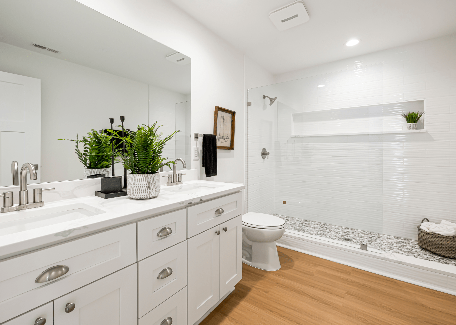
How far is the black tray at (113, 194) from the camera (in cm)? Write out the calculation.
Opposite edges: (94, 195), (127, 194)
Real span: about 19.2 cm
Span in pixels = sqrt((127 - 94)^2 + (195 - 194)^2) = 33 px
Focal length: about 210 px
Distance = focal length * real span / span in pixels = 210 * 19.2 / 33 = 122.2 cm
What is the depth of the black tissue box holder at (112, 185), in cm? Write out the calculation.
Opposite edges: (94, 192), (126, 192)
Real span: about 19.3 cm
Span in pixels = 126 - 94 = 32 px
Distance = focal length * real span / span in pixels = 210 * 19.3 / 32 = 126.7 cm
